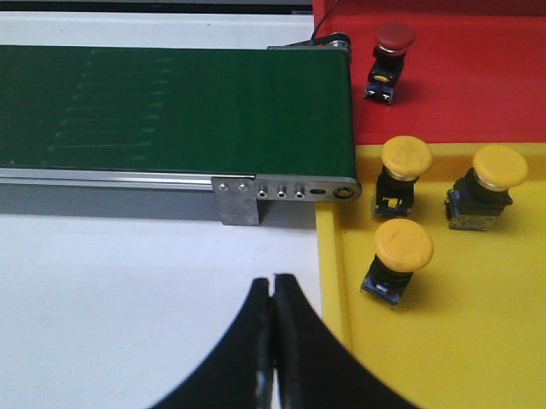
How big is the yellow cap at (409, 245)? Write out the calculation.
Real span ≈ 3.6 cm
Opposite edges: (374, 245), (432, 245)
Span in the image = 432 − 374 = 58 px
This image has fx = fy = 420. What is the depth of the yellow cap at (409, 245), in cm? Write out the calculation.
Distance = focal length × real span ÷ span in the image = 420 × 3.6 ÷ 58 = 26.1 cm
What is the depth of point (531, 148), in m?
0.37
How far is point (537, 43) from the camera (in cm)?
50.0
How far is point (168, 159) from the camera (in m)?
0.33
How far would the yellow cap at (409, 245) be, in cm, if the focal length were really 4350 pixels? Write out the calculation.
Distance = focal length × real span ÷ span in the image = 4350 × 3.6 ÷ 58 = 270.0 cm
